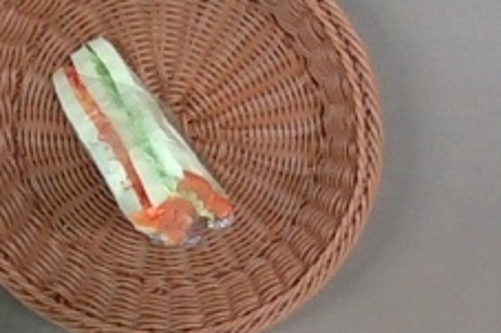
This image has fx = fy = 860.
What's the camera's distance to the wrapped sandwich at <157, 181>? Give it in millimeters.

503

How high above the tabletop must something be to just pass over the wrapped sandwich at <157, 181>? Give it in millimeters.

133

